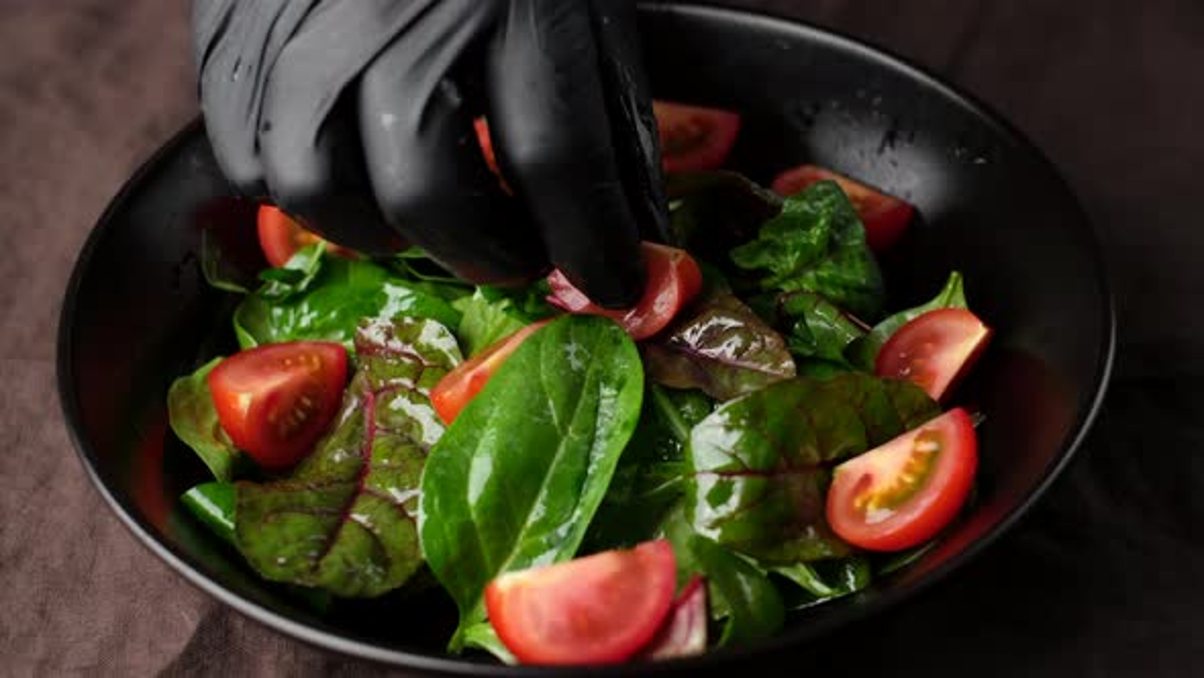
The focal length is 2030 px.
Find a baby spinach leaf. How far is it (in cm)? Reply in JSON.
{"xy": [531, 460], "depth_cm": 40.2}
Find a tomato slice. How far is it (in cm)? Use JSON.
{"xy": [584, 605], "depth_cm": 37.3}
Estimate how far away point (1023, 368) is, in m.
0.433
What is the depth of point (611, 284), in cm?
40.0
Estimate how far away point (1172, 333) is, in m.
0.497
